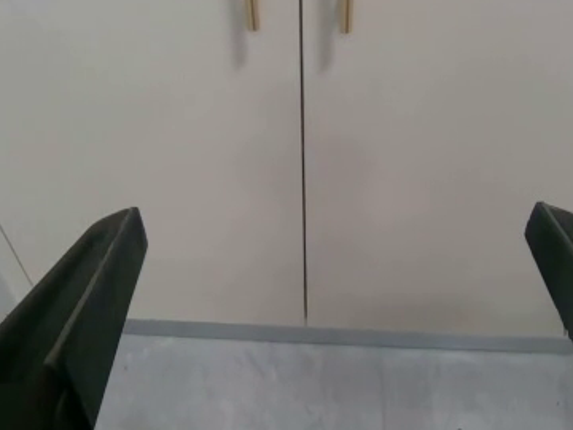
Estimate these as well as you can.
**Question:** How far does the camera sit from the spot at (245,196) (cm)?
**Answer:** ~60.8 cm

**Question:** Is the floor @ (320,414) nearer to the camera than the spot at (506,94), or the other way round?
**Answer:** the spot at (506,94)

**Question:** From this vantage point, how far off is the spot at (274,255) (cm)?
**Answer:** ~66.6 cm

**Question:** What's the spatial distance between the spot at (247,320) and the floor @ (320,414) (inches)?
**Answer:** ~7.0 in

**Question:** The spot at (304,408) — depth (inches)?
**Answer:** ~30.1 in

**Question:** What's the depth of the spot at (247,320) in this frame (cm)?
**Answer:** ~75.4 cm

